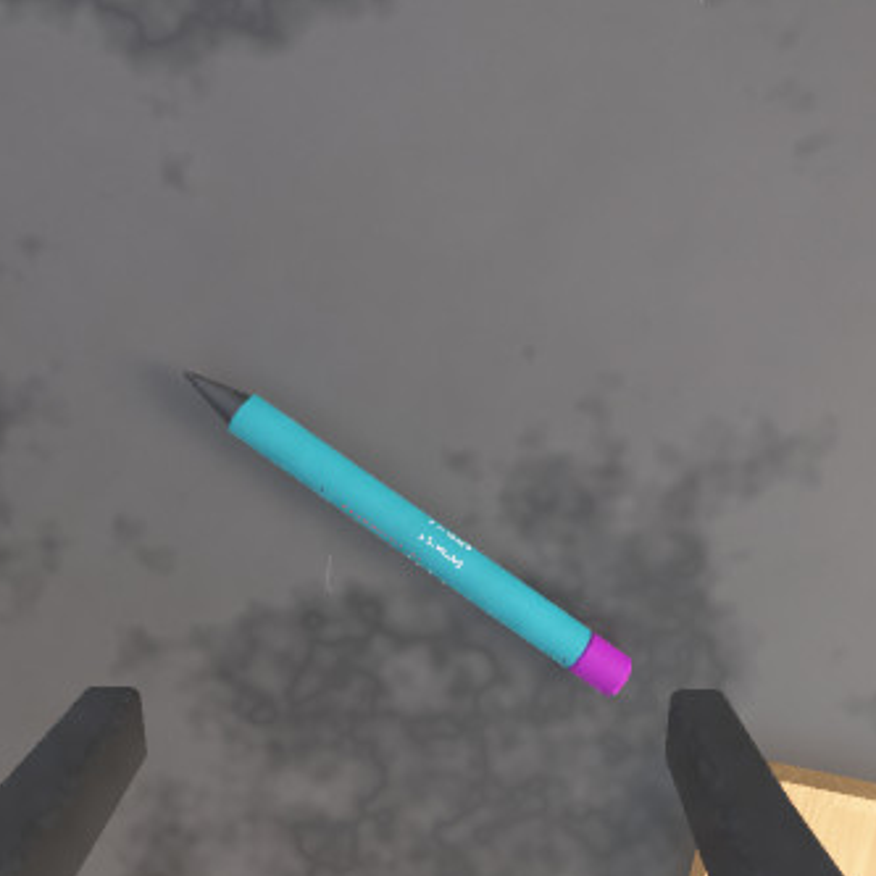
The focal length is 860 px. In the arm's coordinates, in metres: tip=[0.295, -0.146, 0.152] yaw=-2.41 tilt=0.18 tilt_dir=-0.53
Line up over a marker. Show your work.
Marker: at (416, 535)
Going straight down, the gripper lands at: (449, 582)
Gap right in the picture ≈ -0.008 m
Gap up in the picture ≈ 0.017 m
Picture right, in the arm's axes = (cos(yaw), sin(yaw)) = (cos(-2.41), sin(-2.41)) = (-0.744, -0.668)
Picture up, in the arm's axes = (-sin(yaw), cos(yaw)) = (0.668, -0.744)
Move = gap right × picture right + gap up × picture up = -0.008 × (-0.744, -0.668) + 0.017 × (0.668, -0.744) = (0.017, -0.007) m
New position = tip + move = (0.295, -0.146) + (0.017, -0.007) = (0.312, -0.153) m
Length of the move = √(0.017² + (-0.007)²) = 0.018 m
Lined up before moving (within 0.02 m)? 0.018 < 0.02, so yes
